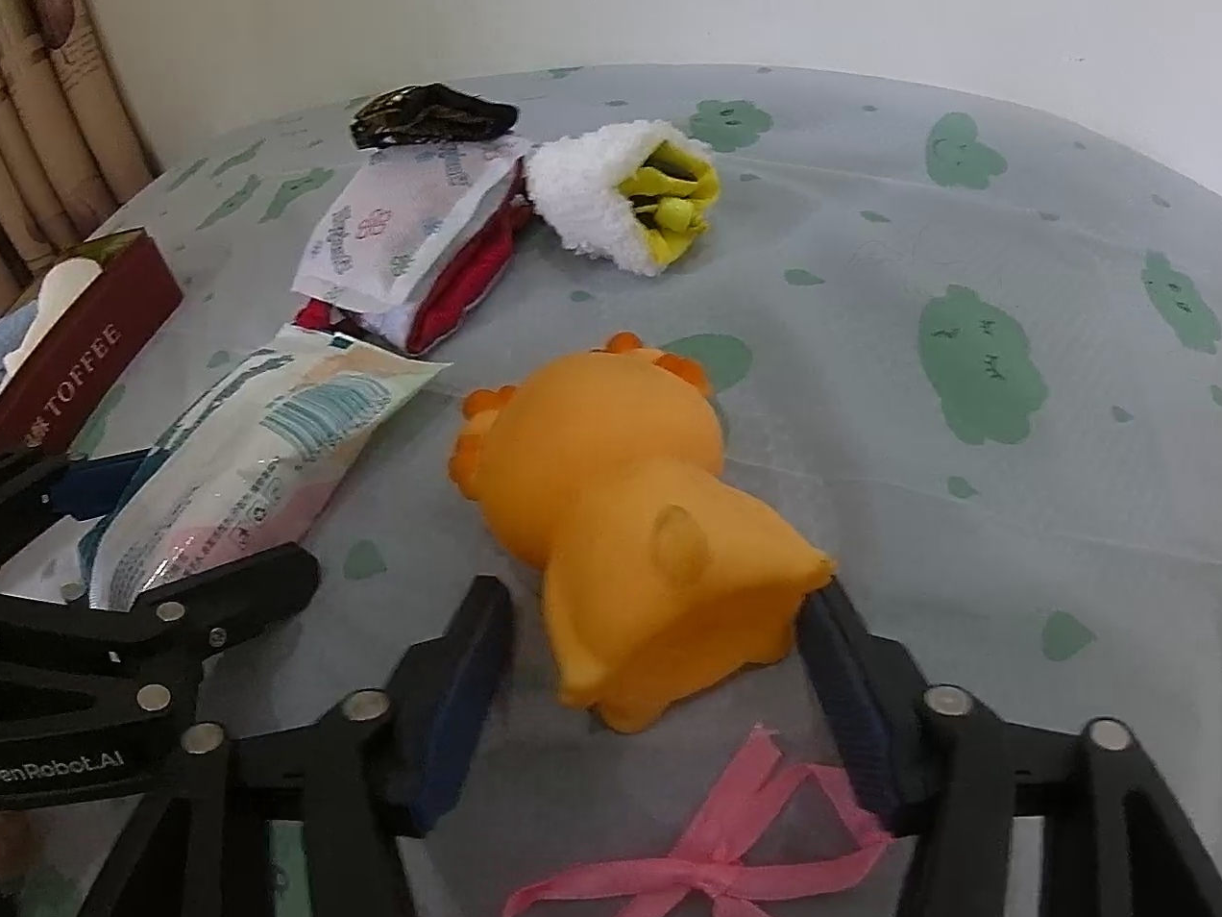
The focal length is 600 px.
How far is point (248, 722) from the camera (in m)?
0.106
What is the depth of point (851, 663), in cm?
8.2
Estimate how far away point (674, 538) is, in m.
0.086
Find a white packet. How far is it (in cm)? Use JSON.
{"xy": [249, 464], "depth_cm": 12.6}
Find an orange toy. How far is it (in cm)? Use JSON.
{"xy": [590, 464], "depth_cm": 10.0}
